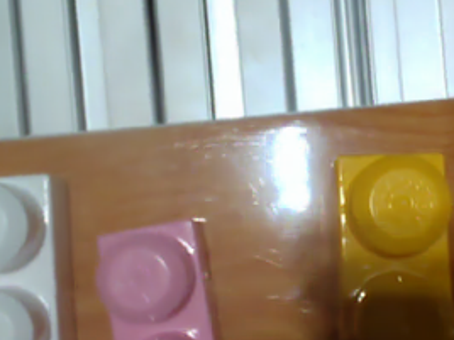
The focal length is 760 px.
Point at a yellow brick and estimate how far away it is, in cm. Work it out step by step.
Location: (398, 320)
Endpoints: (341, 262), (448, 258)
Span in pixels = sqrt((448 - 341)^2 + (262 - 258)^2) = 107 px
Real span ≈ 2.5 cm
Depth = focal length * real span / span in pixels = 760 * 2.5 / 107 = 17.8 cm
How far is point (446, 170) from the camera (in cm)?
25.5
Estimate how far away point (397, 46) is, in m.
0.258
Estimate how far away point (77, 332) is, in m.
0.256
